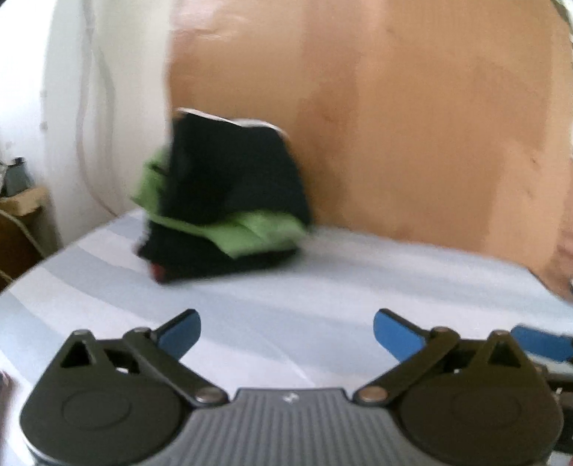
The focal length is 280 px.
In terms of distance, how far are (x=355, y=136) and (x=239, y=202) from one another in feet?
0.642

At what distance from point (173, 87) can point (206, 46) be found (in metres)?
0.089

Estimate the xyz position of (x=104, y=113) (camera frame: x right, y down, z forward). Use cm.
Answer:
(-58.7, -39.2, 71.4)

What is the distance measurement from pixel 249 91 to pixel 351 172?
196 millimetres

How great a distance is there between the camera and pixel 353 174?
40.2 centimetres

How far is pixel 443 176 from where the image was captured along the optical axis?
1.198ft

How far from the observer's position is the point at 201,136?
1.009 ft

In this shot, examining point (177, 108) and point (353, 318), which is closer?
point (353, 318)

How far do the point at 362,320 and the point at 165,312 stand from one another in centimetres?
20.2

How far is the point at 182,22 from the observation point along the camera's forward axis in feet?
1.122

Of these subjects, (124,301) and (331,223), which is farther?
(331,223)

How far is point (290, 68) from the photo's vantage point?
36.0 centimetres

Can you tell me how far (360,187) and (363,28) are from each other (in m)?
0.242

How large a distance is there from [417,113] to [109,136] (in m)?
0.865

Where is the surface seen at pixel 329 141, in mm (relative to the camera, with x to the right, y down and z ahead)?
(63, -133, 393)

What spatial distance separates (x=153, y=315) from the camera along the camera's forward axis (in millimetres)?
257

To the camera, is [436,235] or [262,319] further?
[436,235]

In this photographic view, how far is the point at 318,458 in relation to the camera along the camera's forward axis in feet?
0.126

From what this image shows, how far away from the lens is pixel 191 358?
21.6cm

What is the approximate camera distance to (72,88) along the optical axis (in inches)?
22.53

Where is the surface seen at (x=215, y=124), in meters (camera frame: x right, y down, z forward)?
(-0.087, -0.134, 0.321)
